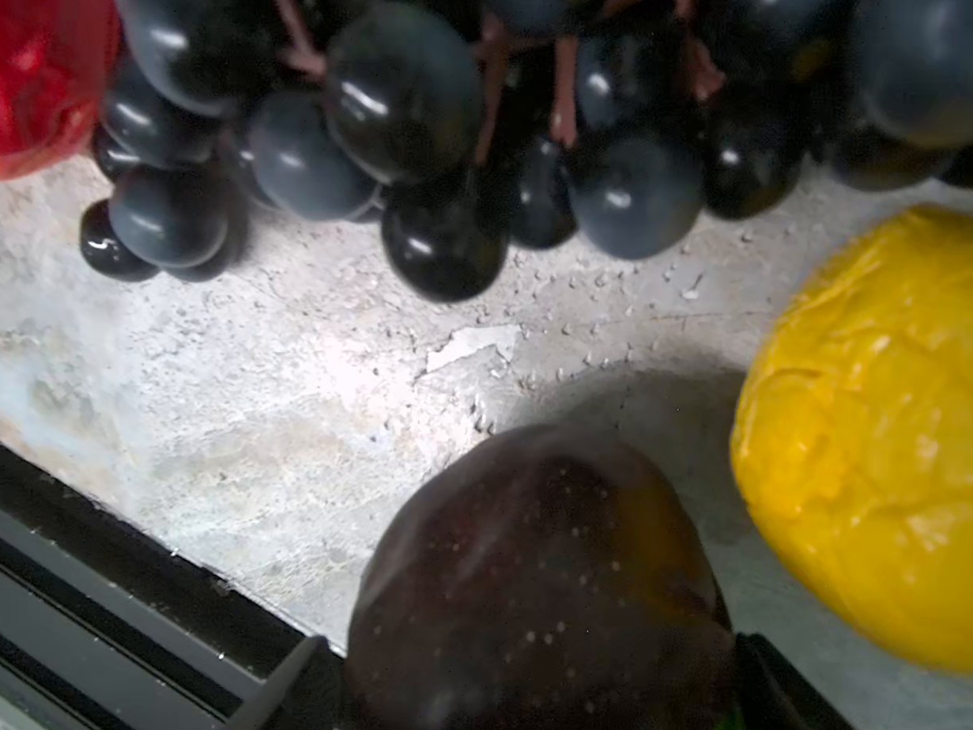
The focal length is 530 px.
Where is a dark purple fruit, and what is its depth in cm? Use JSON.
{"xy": [542, 659], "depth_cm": 6.8}
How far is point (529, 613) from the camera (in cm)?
6.9
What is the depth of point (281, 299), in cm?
12.8
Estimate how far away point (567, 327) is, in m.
0.113
